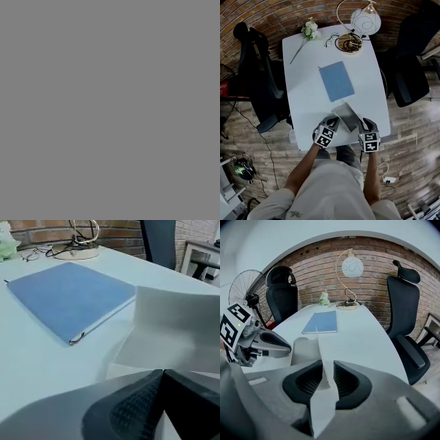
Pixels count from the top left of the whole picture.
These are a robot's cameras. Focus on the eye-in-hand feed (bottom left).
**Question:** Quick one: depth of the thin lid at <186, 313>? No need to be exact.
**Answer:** It's roughly 14 centimetres from the lens.

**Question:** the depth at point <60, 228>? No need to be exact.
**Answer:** It's roughly 55 centimetres from the lens.

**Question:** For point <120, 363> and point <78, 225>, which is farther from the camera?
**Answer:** Point <78, 225>, I'd say.

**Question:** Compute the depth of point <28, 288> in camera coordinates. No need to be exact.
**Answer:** Maybe 25 centimetres.

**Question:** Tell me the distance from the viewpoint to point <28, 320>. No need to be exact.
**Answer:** Depth: 19 centimetres.

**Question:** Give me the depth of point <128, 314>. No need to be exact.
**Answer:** Its depth is about 20 centimetres.

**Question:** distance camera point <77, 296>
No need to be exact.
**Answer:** The camera is 23 centimetres from point <77, 296>.

